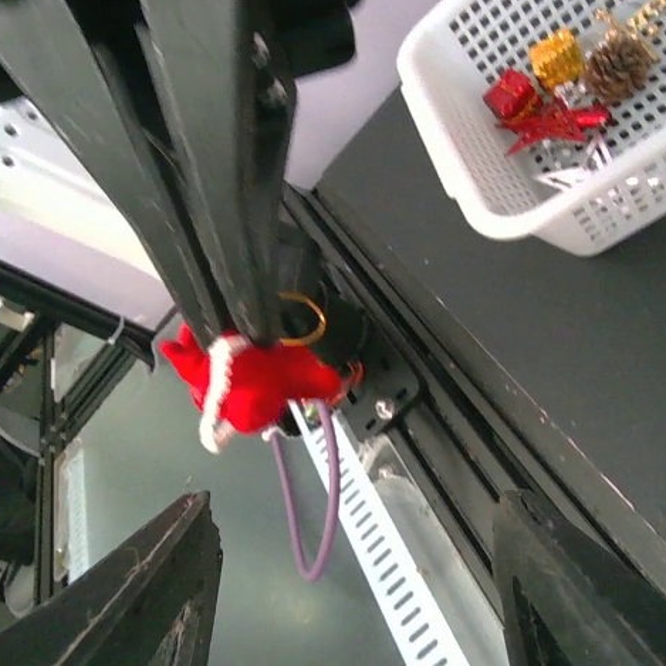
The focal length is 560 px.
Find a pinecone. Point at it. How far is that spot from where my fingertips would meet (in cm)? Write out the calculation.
Where the fingertips would meet: pixel (357, 520), depth ≈ 9.6 cm
Pinecone: pixel (619, 66), depth ≈ 39.5 cm
Ahead = object depth - fingertip depth = 39.5 - 9.6 = 29.9 cm
Right of the fingertips ≈ 19.8 cm
Down from the fingertips ≈ -22.1 cm
Straight-line distance = √(ahead² + right² + down²) = √(29.9² + 19.8² + (-22.1)²) = 42.1 cm
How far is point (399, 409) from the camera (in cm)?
42.8
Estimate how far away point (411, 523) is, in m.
0.39
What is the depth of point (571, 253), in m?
0.40
